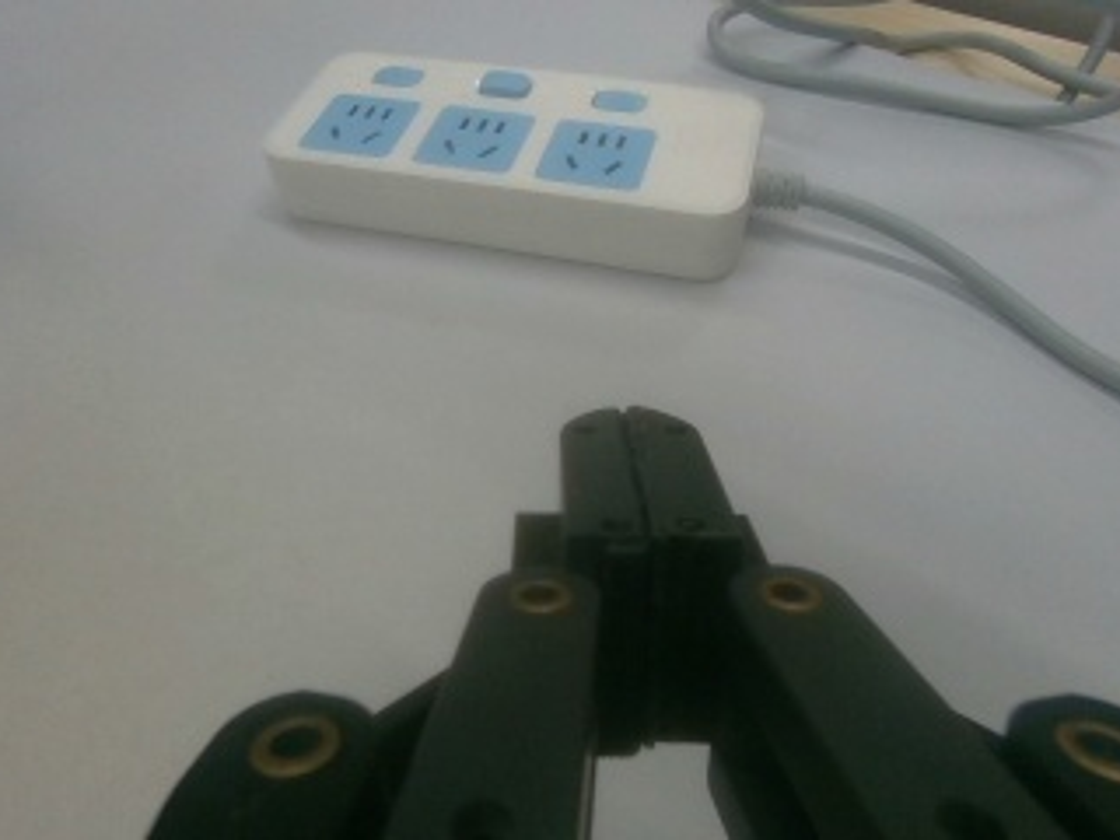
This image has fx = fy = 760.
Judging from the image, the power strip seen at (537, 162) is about 16.3 centimeters long.
